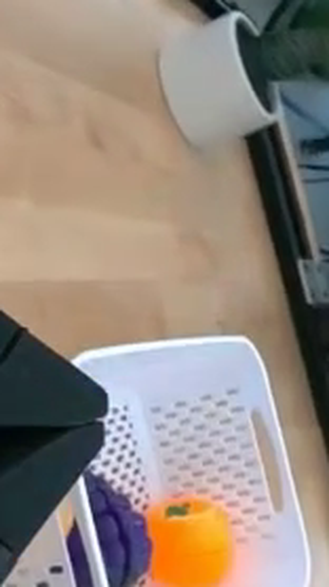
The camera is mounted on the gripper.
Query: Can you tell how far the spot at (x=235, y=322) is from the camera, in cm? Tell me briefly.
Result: Approximately 60.3 cm.
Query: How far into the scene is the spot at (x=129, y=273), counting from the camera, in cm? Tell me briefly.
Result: Estimated at 47.0 cm.
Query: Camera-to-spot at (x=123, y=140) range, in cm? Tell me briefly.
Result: Looks like 51.9 cm.
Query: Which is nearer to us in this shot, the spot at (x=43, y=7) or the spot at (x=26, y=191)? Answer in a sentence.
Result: It looks like the spot at (x=26, y=191) is nearer.
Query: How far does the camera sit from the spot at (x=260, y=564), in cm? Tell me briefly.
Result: 38.3 cm or so.
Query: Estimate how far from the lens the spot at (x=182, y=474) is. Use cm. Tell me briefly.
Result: Looks like 41.1 cm.
